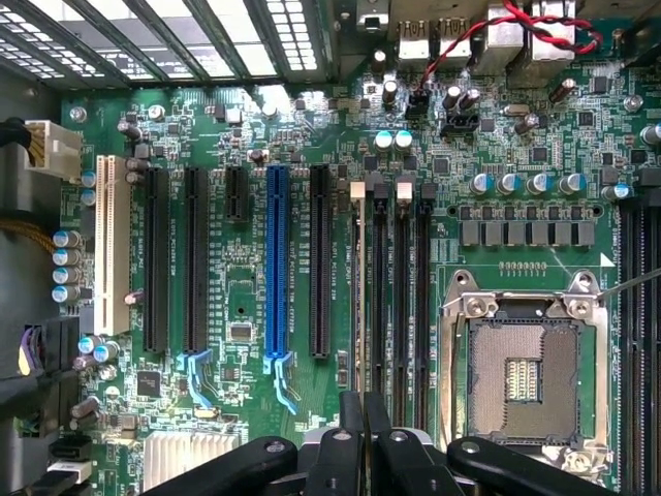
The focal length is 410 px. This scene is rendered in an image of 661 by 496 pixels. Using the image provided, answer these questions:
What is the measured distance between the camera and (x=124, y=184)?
0.648 feet

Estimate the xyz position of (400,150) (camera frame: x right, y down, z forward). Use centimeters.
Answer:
(3.4, -4.9, 19.4)

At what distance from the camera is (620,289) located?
172mm

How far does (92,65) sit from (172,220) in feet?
0.256

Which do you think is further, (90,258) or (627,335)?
(90,258)

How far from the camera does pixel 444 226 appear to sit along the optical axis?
7.64 inches

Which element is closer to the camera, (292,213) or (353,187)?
(353,187)

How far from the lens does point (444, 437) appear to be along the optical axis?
0.627 feet

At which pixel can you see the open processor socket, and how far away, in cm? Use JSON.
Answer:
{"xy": [522, 377], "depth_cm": 18.9}

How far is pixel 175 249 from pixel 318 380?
3.81 inches

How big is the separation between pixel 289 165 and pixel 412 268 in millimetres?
78

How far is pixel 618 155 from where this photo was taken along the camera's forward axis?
188 mm

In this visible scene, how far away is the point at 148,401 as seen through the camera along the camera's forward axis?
0.204 m

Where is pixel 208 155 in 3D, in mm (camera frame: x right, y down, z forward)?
(-61, -49, 204)

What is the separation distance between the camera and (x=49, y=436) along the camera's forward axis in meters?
0.202

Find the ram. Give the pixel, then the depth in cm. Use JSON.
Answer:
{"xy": [358, 295], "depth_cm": 19.3}

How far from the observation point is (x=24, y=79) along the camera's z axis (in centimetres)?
19.4

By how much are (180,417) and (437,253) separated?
151mm
